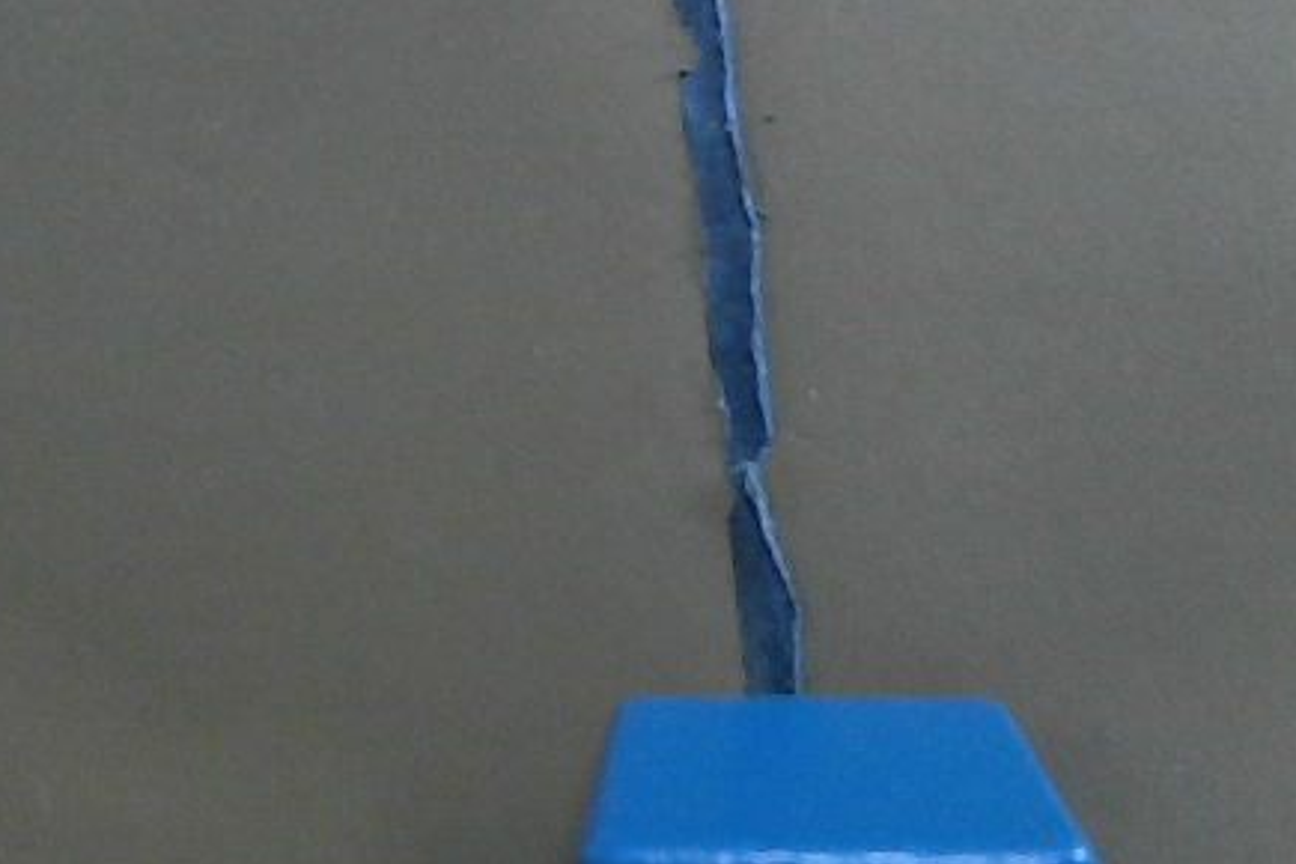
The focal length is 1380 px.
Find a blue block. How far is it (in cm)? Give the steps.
Pixel: (782, 841)
Edge pixels: (585, 843), (1085, 843)
Size in the image = 1085 - 585 = 500 px
True size ~ 4.4 cm
Distance from the camera = focal length * true size / size in the image = 1380 * 4.4 / 500 = 12.1 cm
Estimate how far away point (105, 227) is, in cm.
20.8
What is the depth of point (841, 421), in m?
0.193
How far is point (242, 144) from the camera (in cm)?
20.7
